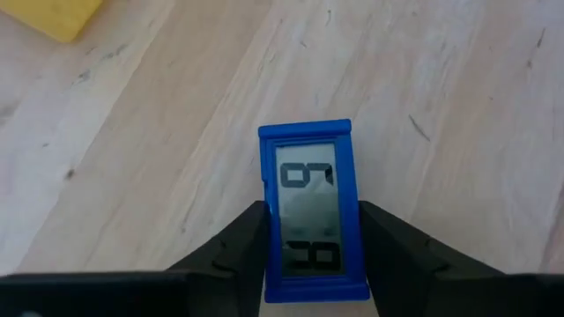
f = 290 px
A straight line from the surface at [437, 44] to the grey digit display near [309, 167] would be 74 mm long.
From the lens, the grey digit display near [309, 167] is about 101 mm away.
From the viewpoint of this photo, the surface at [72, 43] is 137 mm away.
